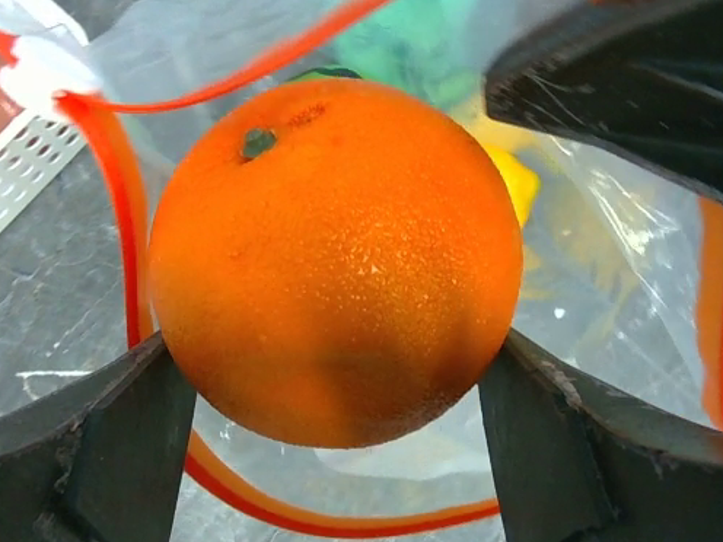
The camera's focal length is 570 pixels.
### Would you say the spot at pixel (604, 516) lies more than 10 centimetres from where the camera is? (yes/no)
No

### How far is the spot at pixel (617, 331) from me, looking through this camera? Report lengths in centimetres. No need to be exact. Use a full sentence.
The estimated depth of the spot at pixel (617, 331) from the camera is 39 centimetres.

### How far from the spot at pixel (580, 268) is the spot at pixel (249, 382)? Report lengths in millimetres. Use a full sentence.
The estimated distance from the spot at pixel (580, 268) to the spot at pixel (249, 382) is 335 millimetres.

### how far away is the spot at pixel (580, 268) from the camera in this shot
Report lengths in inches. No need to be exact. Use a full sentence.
From where the picture was taken, the spot at pixel (580, 268) is about 15 inches away.

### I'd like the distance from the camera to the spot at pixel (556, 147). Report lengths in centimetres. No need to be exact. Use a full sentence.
The camera is separated from the spot at pixel (556, 147) by 39 centimetres.

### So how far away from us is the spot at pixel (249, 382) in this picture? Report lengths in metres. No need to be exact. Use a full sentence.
The distance between the lens and the spot at pixel (249, 382) is 0.10 metres.

